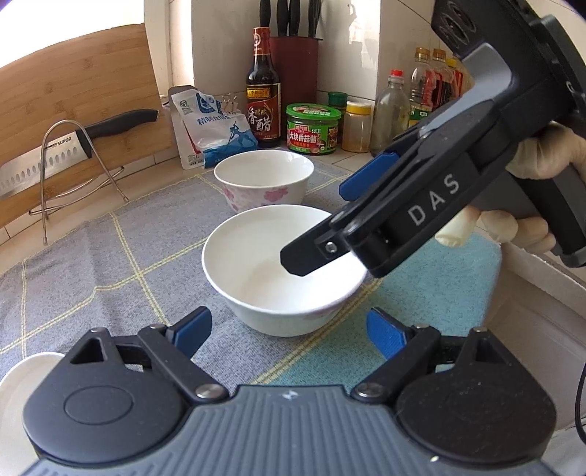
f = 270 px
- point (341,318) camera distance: 20.3 centimeters.
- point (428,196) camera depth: 7.5 centimeters.
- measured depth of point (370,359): 17.3 centimeters.
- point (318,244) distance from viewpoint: 12.3 centimeters.
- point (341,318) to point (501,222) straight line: 13.4 centimeters.
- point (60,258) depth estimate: 24.8 centimeters.
